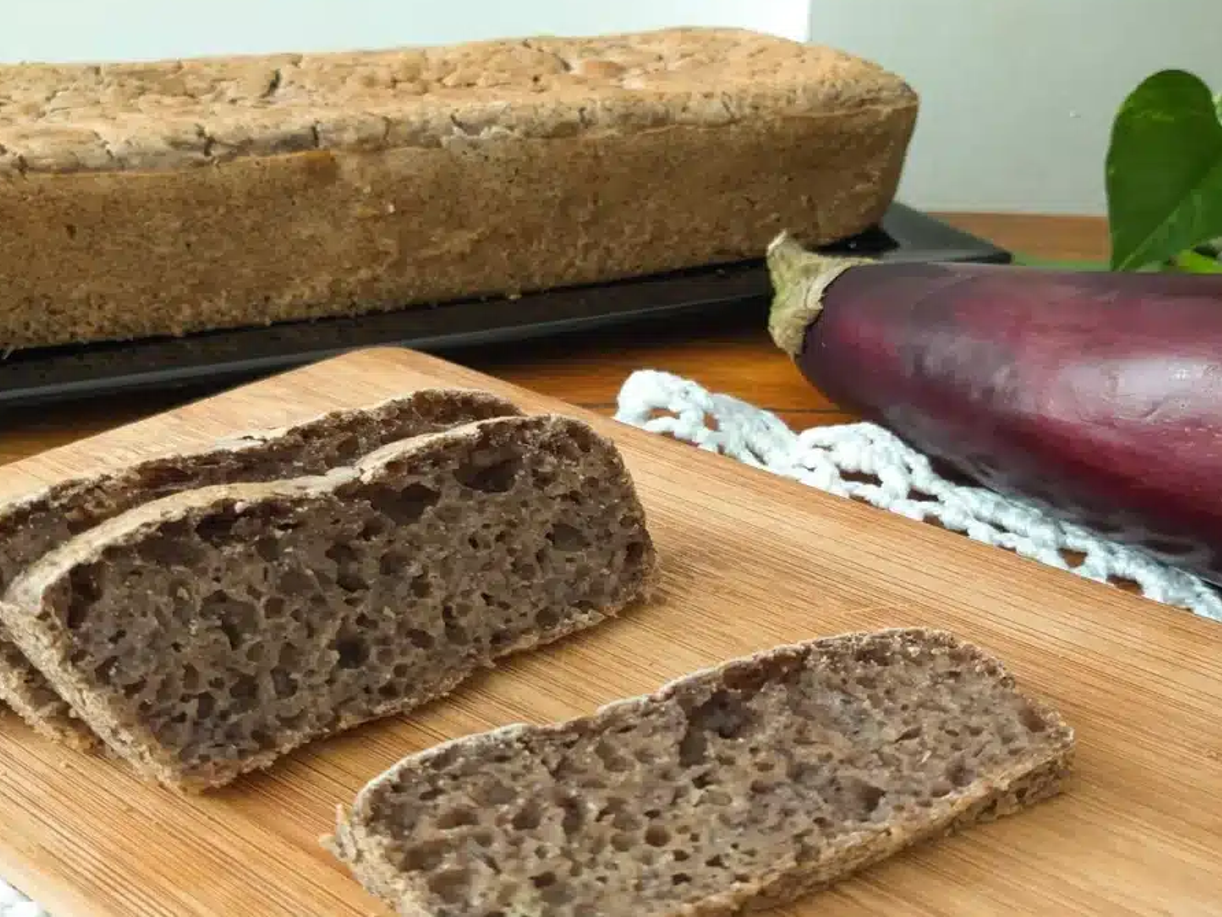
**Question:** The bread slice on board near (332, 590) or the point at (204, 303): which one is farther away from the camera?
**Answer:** the point at (204, 303)

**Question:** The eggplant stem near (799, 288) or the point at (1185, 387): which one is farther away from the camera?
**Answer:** the eggplant stem near (799, 288)

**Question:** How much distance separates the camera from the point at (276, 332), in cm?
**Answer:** 47.3 cm

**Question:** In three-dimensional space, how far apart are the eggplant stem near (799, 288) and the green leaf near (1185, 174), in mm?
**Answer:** 91 mm

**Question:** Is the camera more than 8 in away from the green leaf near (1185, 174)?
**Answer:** yes

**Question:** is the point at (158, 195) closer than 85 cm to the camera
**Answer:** yes

